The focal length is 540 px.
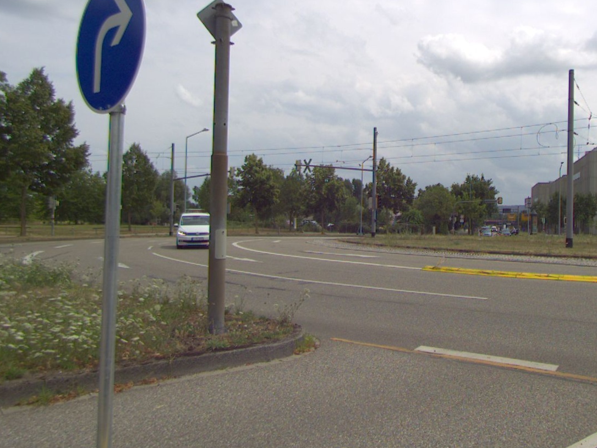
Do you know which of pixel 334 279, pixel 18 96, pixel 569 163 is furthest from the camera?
pixel 18 96

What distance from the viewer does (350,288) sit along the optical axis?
394 inches

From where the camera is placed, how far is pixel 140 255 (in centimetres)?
1764

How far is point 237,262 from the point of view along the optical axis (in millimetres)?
15444

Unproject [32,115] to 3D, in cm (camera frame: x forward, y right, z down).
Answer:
(3670, -1687, -668)

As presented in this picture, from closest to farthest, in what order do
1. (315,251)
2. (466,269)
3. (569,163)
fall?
(466,269), (315,251), (569,163)

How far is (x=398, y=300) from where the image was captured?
340 inches

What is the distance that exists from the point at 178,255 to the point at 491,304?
1157cm

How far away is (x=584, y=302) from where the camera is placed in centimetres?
834

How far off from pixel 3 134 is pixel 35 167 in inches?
179

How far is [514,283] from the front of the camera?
10.6 meters

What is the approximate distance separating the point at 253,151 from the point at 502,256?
170 ft

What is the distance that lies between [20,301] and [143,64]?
6.48m

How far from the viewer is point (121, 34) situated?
2.32 m

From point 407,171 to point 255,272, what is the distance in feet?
211

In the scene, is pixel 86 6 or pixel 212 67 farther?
pixel 212 67

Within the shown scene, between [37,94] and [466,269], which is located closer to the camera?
[466,269]

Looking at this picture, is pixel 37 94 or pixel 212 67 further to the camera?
pixel 37 94

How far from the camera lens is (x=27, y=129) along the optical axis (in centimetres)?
3601

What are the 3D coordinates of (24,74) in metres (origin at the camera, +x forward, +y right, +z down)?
(39.55, -18.74, -9.94)

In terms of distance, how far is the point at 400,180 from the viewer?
72717 mm

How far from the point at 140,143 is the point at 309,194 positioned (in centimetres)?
2114

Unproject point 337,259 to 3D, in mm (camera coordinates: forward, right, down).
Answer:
(16014, 1162, 1012)
